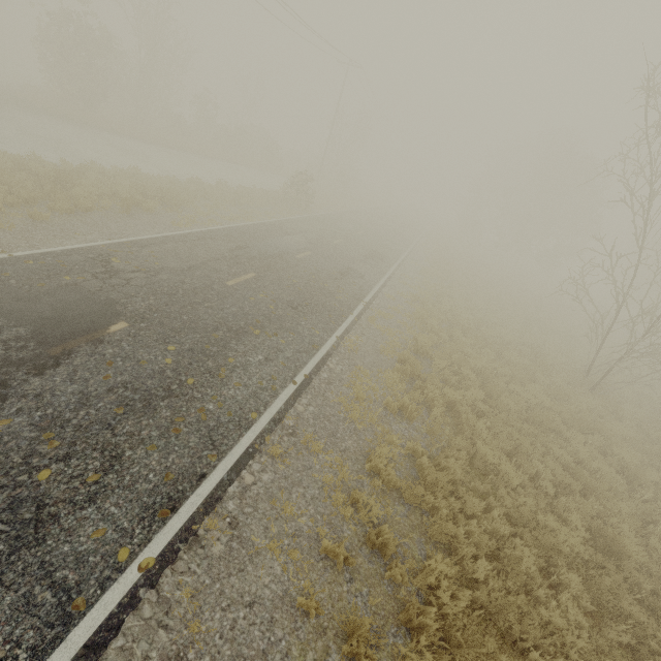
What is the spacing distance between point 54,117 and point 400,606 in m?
32.3

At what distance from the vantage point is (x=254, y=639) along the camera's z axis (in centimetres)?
378

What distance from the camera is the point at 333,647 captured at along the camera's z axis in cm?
398

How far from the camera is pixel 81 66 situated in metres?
22.9

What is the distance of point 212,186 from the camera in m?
19.3

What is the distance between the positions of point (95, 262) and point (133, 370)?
4393mm

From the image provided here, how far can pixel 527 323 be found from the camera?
19734mm

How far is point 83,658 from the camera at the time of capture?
3146 millimetres

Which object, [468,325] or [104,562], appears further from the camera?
[468,325]

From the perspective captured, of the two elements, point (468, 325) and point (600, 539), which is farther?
point (468, 325)

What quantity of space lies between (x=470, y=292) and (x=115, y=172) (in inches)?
816

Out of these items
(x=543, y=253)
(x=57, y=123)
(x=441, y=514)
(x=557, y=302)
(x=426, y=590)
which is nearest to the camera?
(x=426, y=590)

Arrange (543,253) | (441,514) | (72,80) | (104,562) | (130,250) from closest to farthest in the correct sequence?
(104,562), (441,514), (130,250), (72,80), (543,253)

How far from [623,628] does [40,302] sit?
12.0 m

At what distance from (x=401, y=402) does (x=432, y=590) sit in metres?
4.05

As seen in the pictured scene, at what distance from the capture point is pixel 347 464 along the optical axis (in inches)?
247

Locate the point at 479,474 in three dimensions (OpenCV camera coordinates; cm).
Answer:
(350, 338, 776)

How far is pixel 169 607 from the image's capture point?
12.2 feet

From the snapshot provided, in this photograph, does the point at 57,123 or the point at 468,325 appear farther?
the point at 57,123

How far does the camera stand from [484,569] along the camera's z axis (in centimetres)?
548

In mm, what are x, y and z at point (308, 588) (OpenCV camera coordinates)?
(-287, 3326, 4266)
